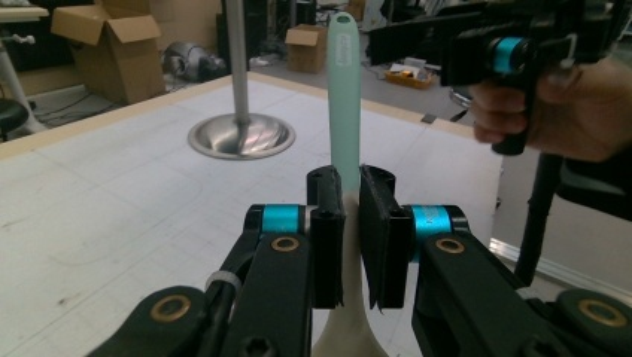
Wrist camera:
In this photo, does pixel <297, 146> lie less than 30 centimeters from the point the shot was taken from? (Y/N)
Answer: N
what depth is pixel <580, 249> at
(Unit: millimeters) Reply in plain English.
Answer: Relative to the camera, pixel <580, 249> sits at a depth of 1372 millimeters.
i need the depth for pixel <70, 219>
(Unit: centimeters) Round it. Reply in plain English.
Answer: Pixel <70, 219> is at a depth of 29 centimeters.
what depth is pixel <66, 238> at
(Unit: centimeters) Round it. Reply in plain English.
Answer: Pixel <66, 238> has a depth from the camera of 27 centimeters.
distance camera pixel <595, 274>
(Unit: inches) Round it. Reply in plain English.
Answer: The depth of pixel <595, 274> is 50 inches.
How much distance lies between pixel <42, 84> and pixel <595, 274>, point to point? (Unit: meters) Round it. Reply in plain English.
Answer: Pixel <42, 84> and pixel <595, 274> are 3.13 meters apart.
